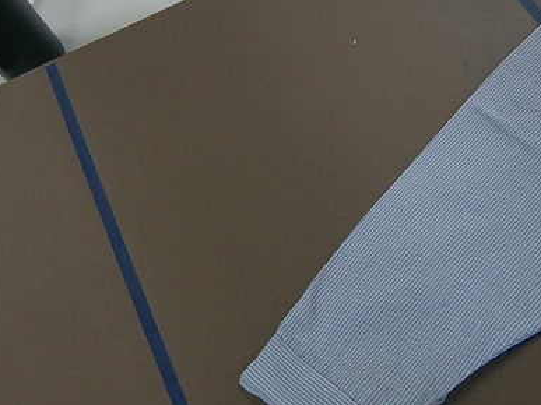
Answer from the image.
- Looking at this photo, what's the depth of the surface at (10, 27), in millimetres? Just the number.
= 651
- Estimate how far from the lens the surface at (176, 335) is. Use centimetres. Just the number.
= 49.8
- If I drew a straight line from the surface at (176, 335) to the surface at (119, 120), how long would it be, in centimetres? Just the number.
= 19.5
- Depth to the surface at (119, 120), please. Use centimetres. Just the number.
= 57.2
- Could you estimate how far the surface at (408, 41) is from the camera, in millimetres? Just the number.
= 554
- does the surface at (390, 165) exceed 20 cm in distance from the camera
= Yes
